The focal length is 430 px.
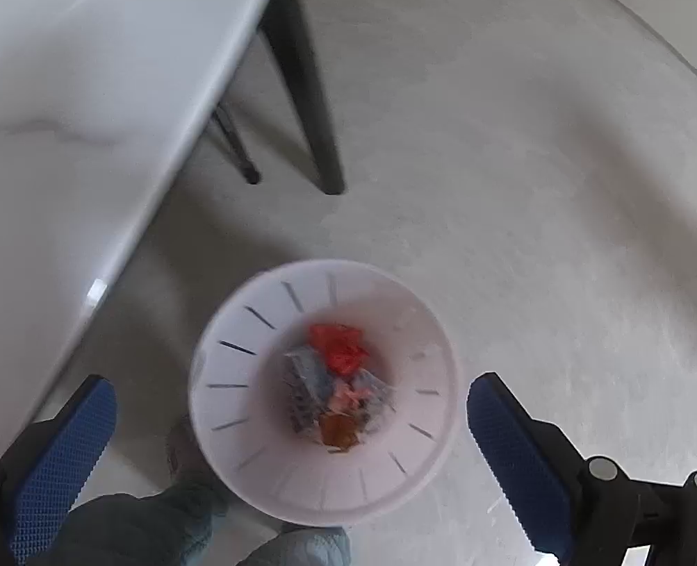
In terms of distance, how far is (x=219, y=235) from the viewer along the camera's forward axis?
3.157ft

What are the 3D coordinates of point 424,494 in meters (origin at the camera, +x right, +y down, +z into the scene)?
(0.175, 0.453, 0.834)

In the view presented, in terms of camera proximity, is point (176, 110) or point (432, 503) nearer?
point (176, 110)

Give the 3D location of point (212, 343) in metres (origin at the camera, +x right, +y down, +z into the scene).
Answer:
(-0.131, 0.060, 0.403)

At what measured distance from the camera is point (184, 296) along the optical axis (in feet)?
3.056

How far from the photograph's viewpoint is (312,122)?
67.7cm

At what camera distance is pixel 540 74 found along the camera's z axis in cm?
105.9

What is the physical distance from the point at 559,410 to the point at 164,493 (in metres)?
0.841

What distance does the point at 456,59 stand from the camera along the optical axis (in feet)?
3.508

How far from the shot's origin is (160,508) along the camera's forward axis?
546mm

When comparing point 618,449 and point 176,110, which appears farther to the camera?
point 618,449

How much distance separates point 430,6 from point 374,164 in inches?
24.41

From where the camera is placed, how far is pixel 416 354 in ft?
1.572

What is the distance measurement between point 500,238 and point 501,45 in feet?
2.032

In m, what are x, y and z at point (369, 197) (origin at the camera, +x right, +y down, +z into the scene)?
(0.050, -0.196, 0.979)

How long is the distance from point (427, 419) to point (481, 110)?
2.899 ft

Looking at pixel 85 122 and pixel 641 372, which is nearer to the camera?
pixel 85 122

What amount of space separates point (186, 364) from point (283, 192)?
458 millimetres

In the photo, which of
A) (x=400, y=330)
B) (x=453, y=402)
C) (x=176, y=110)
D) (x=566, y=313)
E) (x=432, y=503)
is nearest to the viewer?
(x=176, y=110)

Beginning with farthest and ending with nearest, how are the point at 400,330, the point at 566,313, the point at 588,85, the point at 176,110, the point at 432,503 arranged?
the point at 588,85
the point at 566,313
the point at 432,503
the point at 400,330
the point at 176,110

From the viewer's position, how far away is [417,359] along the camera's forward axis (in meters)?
0.480

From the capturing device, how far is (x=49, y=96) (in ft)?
0.658

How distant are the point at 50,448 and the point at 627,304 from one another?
44.99 inches
